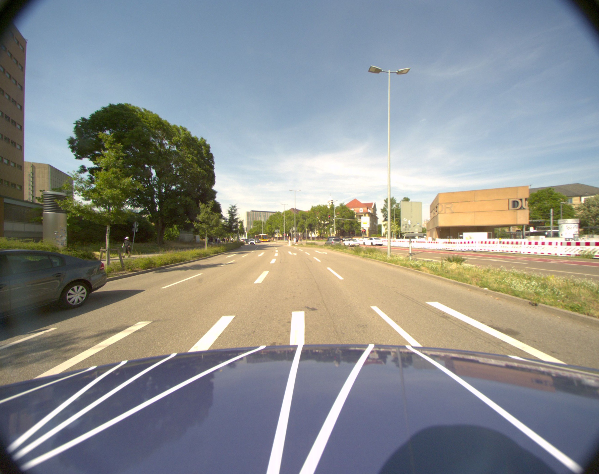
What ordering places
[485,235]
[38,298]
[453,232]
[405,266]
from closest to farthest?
[38,298] → [405,266] → [485,235] → [453,232]

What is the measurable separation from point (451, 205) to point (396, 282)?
2840 cm

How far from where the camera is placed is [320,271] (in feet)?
33.5

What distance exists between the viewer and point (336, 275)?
9.09 meters

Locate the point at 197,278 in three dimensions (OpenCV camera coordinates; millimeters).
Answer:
(-4567, 1733, 9342)

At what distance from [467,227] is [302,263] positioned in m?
30.2

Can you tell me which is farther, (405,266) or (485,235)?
(485,235)

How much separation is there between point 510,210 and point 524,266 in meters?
21.6

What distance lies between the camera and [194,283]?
8323mm

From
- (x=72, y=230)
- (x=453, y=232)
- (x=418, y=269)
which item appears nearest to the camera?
(x=418, y=269)

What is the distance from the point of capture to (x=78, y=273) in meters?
5.13

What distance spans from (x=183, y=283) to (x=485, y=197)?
3507cm

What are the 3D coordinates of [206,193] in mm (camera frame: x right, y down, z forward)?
(-13400, -6486, 29915)

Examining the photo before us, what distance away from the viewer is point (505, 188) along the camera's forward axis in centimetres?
2640

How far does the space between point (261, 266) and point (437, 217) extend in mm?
29987

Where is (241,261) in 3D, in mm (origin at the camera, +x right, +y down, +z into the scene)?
(-4459, 1675, 15731)

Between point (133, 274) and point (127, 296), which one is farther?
point (133, 274)

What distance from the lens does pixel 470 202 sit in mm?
28025

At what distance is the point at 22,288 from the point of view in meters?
4.02

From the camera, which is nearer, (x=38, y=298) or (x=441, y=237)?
(x=38, y=298)

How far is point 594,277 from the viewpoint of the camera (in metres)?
8.07

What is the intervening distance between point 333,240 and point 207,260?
21238 mm

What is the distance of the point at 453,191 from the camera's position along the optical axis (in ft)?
94.6
